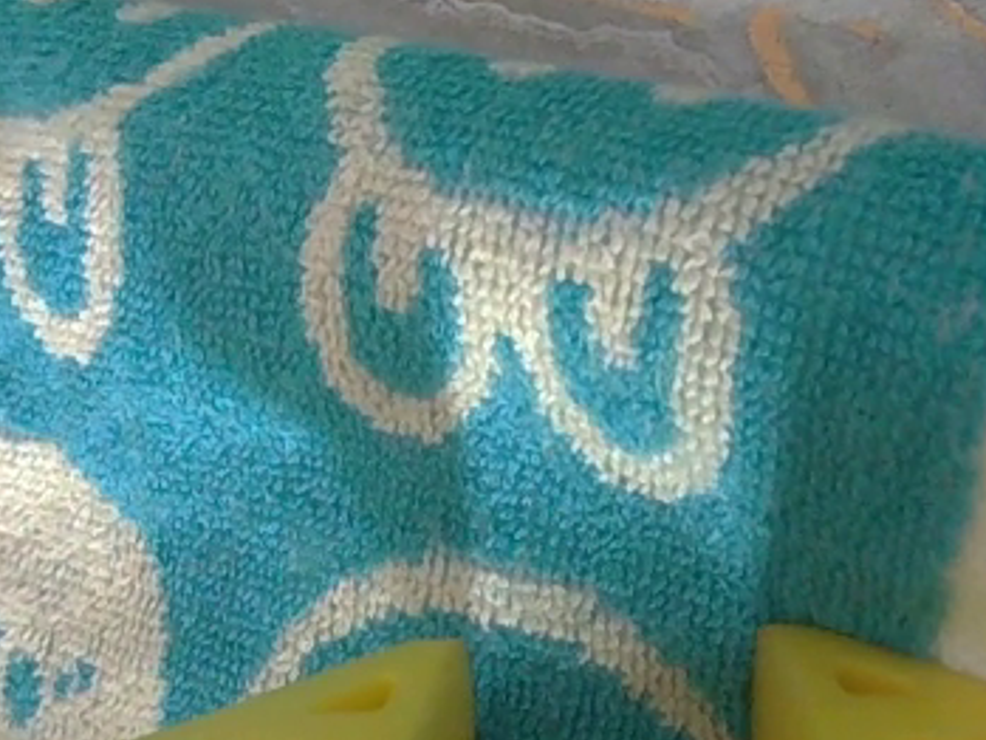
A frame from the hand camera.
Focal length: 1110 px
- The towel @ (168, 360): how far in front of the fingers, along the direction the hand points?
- 2.2 centimetres
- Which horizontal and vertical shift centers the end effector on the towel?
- left 4.2 centimetres; up 1.9 centimetres
